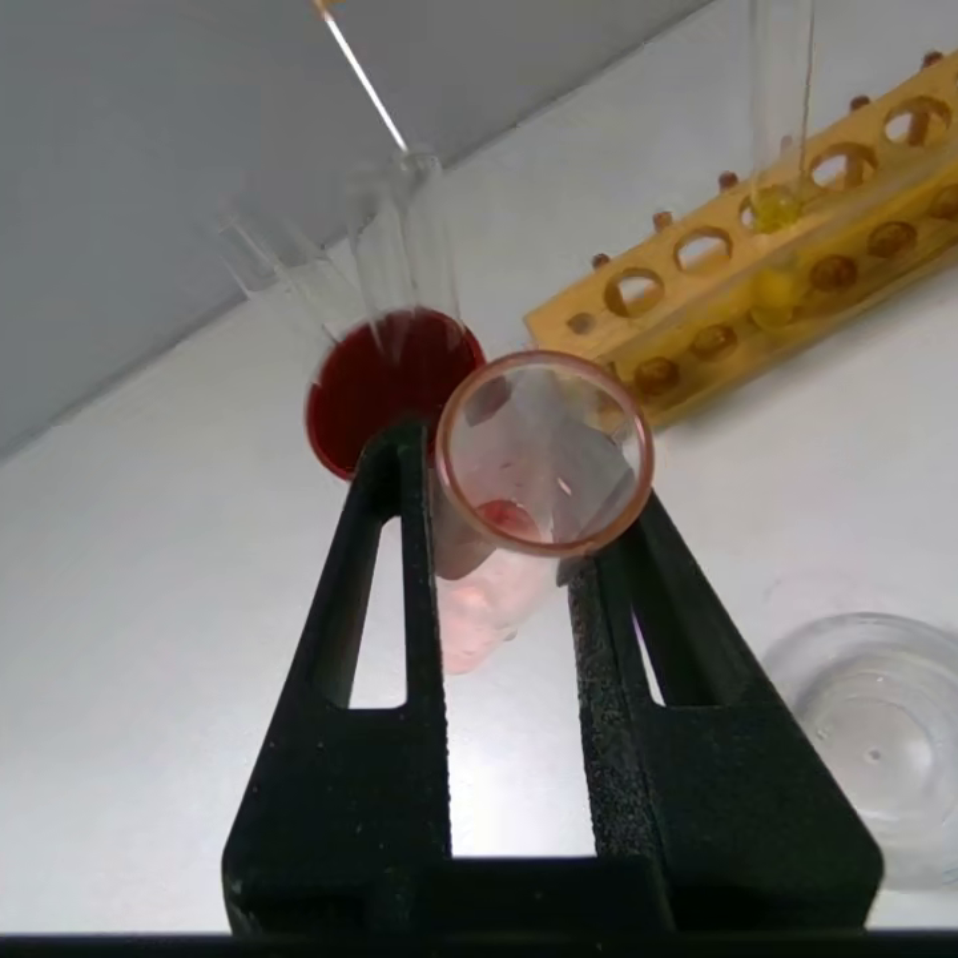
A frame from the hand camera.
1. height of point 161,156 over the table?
Around 11.4 cm.
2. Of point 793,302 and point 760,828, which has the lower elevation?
Point 793,302.
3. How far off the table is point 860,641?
Around 0.0 cm.
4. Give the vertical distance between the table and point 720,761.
Around 29.3 cm.
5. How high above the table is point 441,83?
Around 5.5 cm.
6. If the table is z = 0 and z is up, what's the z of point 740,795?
Around 29.4 cm.
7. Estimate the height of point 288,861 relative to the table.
Around 31.0 cm.
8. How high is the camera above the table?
Around 37.6 cm.
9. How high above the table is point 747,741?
Around 29.1 cm.
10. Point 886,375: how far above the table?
Around 0.0 cm.
